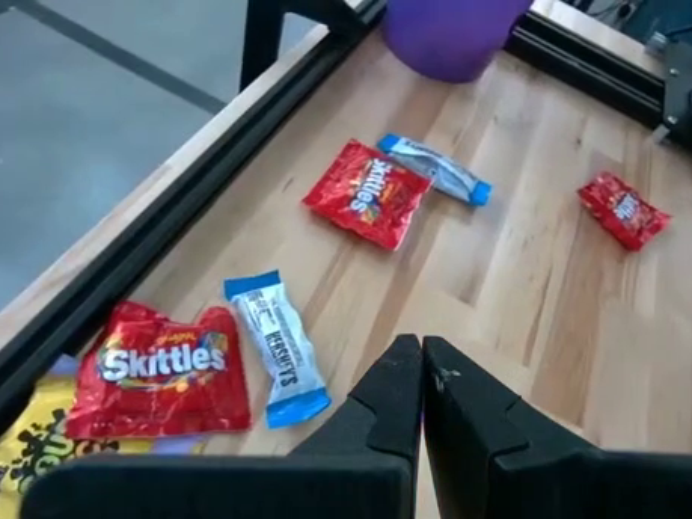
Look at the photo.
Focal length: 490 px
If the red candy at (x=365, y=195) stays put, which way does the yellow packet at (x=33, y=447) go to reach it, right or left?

right

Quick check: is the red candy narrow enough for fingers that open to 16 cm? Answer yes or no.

Yes

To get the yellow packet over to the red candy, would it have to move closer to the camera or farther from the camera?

farther

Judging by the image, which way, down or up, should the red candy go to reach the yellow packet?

down

